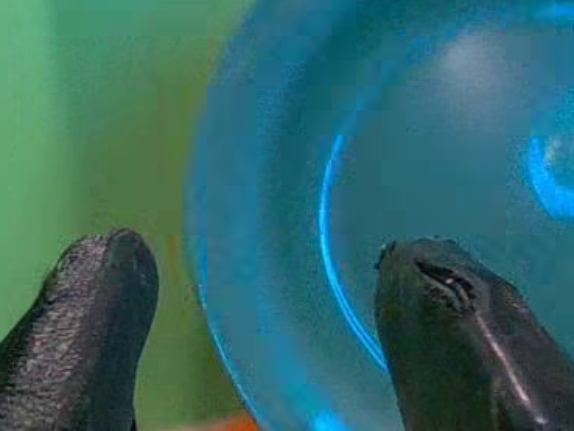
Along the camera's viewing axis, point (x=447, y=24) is 21.2 cm out.
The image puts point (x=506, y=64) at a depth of 21.1 cm.
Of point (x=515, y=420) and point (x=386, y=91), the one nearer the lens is point (x=515, y=420).
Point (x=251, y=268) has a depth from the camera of 22.5 cm.
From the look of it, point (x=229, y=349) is 21.8 cm from the camera.
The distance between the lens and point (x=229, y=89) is 21.1 cm.
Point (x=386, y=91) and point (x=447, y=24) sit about 2.8 cm from each other.
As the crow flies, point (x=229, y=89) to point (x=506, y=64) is 8.9 cm.
